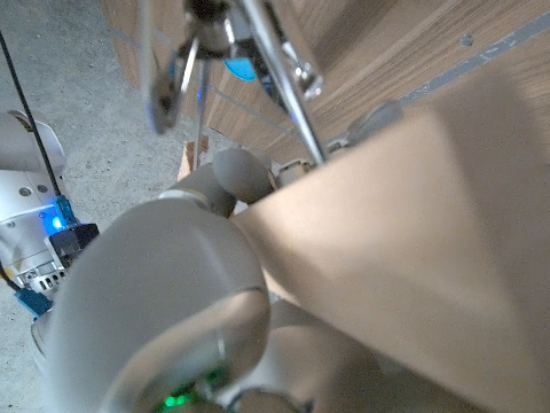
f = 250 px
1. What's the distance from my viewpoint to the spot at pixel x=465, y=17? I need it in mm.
255
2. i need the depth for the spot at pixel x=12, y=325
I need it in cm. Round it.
64
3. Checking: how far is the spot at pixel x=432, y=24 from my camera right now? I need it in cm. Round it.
28
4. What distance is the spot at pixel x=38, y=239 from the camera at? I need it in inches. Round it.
10
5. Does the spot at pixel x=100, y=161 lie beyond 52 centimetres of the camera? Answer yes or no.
Yes
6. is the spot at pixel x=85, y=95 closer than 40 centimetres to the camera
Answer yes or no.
No
